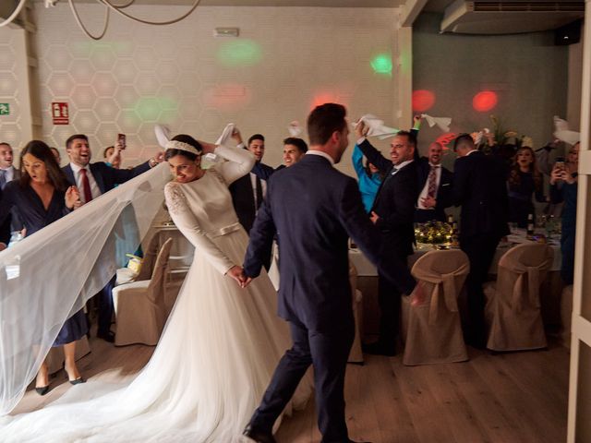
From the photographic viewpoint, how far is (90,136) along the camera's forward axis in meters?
6.35

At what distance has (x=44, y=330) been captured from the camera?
2607 mm

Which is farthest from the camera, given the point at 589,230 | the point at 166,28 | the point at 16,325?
the point at 166,28

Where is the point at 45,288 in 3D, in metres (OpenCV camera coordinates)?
(-1.31, 0.35, 2.61)

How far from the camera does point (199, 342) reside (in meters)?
2.58

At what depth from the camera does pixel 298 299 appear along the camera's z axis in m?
2.12

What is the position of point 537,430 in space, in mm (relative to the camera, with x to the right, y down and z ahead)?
(1236, 1067, 2543)

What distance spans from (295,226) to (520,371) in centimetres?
210

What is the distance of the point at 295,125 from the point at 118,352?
2.31 m

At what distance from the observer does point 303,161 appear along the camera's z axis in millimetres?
2145

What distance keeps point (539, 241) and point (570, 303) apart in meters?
0.53

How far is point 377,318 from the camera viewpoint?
398cm

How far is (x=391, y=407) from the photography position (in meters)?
2.82

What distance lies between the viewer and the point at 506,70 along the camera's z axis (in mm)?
6398

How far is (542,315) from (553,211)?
4.52ft

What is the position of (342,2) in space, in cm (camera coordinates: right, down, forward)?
(57, -266, 604)

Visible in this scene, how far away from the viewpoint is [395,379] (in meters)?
3.19

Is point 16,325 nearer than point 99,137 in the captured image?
Yes

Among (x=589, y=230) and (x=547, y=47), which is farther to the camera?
(x=547, y=47)

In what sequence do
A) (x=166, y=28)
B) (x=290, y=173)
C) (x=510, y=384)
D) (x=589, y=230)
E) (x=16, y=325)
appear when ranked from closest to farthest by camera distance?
(x=589, y=230) → (x=290, y=173) → (x=16, y=325) → (x=510, y=384) → (x=166, y=28)

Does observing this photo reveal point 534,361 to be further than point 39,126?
No

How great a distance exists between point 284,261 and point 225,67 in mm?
4704

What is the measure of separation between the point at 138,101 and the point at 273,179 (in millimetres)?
4702
